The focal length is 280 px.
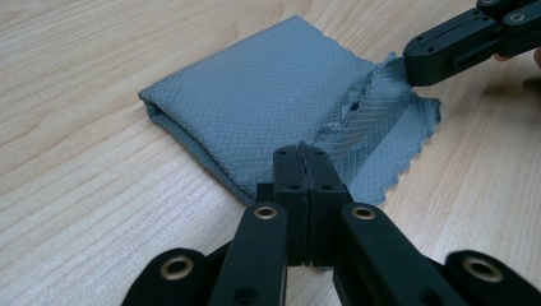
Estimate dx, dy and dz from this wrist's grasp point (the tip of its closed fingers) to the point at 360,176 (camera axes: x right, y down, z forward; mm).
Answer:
(30, 3, 9)

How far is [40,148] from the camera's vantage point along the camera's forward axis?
12.5 centimetres

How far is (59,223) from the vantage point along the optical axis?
4.23 inches

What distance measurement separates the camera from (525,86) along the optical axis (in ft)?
0.66

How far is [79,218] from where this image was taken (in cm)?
11.0

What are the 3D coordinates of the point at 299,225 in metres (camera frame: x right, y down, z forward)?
(0.008, 0.020, 0.078)

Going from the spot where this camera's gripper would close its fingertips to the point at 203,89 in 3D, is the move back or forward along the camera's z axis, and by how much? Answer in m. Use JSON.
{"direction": "forward", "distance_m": 0.023}

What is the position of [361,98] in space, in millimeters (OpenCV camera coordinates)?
(47, -28, 142)

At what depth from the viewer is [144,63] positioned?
0.16 m

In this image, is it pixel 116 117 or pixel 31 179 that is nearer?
pixel 31 179

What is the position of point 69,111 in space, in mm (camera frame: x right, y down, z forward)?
(-101, -21, 138)

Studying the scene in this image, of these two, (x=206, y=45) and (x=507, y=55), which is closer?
(x=507, y=55)

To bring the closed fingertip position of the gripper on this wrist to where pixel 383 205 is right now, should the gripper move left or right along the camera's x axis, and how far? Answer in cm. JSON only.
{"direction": "right", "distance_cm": 4.0}

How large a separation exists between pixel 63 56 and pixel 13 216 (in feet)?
0.32

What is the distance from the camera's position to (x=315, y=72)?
0.17 metres

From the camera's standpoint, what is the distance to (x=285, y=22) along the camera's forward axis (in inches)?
7.52

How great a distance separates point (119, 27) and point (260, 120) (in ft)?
0.41

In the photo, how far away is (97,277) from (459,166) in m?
0.18

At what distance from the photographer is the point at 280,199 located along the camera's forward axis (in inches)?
3.10

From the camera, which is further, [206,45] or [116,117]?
[206,45]

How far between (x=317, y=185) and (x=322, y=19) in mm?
180

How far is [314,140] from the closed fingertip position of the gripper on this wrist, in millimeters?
21

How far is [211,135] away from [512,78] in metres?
0.23

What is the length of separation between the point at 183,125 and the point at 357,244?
8.8 cm

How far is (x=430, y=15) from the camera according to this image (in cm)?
24.3

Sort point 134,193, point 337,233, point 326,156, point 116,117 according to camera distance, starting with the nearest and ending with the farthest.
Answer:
point 337,233
point 326,156
point 134,193
point 116,117

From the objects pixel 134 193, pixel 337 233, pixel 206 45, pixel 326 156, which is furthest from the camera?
pixel 206 45
